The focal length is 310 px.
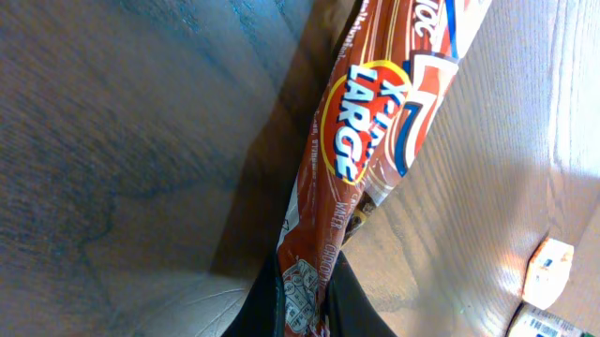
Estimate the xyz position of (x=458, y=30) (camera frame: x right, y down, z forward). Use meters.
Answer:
(0.034, -0.029, 0.064)

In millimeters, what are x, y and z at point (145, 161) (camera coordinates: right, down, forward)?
(-34, -1, 67)

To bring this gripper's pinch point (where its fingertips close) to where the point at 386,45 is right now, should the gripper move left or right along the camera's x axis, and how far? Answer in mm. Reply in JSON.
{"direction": "right", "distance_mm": 19}

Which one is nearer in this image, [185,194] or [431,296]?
[185,194]

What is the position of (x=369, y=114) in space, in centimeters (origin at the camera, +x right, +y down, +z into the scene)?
(1.5, -1.1, 6.5)

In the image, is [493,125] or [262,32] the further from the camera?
[493,125]

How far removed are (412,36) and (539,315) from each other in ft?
1.50

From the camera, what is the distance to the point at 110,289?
0.07m

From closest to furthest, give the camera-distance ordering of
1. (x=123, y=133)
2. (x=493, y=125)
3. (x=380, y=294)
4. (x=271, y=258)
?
1. (x=123, y=133)
2. (x=271, y=258)
3. (x=380, y=294)
4. (x=493, y=125)

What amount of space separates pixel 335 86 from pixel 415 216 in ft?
0.34

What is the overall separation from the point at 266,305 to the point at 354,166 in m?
0.04

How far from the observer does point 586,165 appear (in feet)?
1.34

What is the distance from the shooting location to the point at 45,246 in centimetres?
6.0

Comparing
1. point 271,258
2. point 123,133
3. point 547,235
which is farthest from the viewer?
point 547,235

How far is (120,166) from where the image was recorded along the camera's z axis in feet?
0.21

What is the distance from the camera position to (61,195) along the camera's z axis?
59mm

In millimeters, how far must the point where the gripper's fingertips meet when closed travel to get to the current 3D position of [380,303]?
76

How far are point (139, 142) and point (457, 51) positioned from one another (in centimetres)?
7.1

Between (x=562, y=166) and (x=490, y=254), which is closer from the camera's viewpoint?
(x=490, y=254)

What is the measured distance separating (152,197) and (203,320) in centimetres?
4.2

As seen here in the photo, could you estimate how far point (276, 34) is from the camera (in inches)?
3.07

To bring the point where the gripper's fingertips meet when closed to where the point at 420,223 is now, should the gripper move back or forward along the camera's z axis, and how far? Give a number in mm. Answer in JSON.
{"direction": "forward", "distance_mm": 57}

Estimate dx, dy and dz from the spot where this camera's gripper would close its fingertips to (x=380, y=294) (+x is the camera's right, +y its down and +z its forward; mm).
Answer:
(40, 27, 52)

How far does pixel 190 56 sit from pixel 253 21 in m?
0.02

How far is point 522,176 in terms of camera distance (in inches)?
9.44

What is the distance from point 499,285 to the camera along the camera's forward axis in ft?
0.95

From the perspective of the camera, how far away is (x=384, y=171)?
0.234ft
